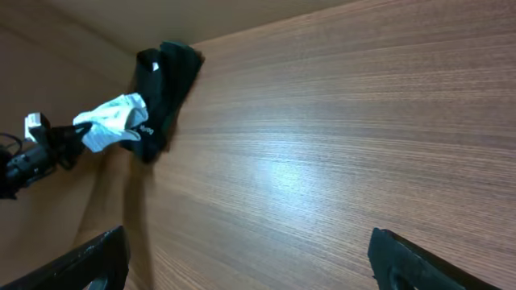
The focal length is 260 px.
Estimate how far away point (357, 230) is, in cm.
32.0
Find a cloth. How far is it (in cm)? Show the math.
Location: (121, 113)
Edge pixels: (82, 139), (146, 110)
Apparent size = √((146 - 82)² + (139 - 110)²) = 70 px
Real size ≈ 15.0 cm
Depth = focal length × real size / apparent size = 260 × 15.0 / 70 = 55.7 cm
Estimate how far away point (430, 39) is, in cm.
33.4
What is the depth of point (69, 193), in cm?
77.8
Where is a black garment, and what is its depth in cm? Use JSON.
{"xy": [164, 84], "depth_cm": 62.2}
